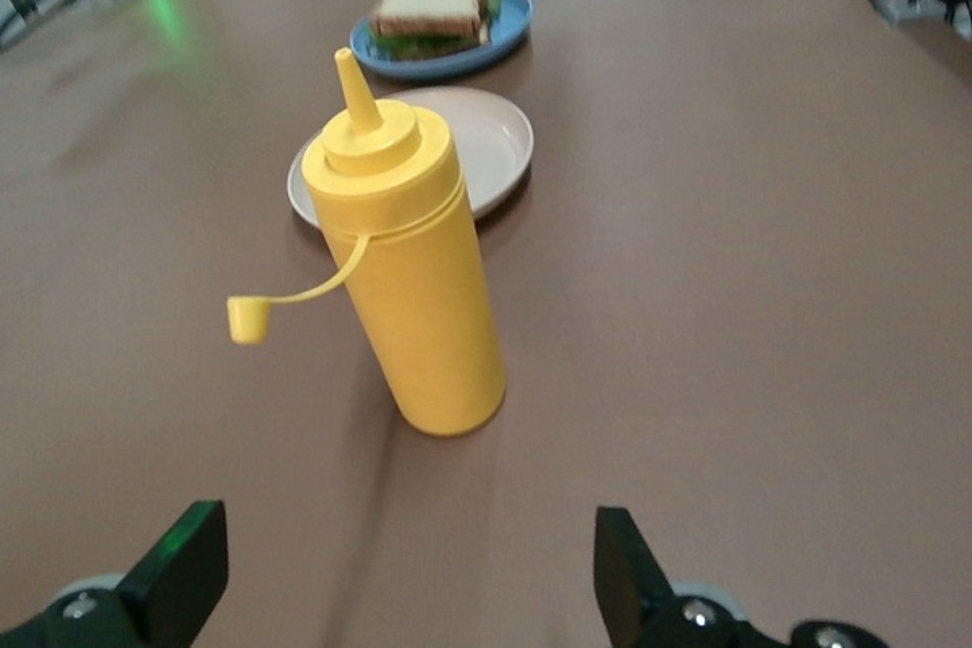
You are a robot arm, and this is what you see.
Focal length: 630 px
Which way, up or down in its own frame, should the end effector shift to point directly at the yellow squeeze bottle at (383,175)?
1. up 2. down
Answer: 1. up
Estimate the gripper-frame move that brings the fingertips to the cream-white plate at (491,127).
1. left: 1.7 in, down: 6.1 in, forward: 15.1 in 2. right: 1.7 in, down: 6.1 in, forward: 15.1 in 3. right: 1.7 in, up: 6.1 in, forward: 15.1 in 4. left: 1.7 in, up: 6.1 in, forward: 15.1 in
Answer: 3. right: 1.7 in, up: 6.1 in, forward: 15.1 in
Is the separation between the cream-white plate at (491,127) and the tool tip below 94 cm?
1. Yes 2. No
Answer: 1. Yes
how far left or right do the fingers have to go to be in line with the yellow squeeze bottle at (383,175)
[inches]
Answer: left: 0.6 in
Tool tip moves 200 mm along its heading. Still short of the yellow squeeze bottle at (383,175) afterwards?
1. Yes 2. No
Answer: 2. No
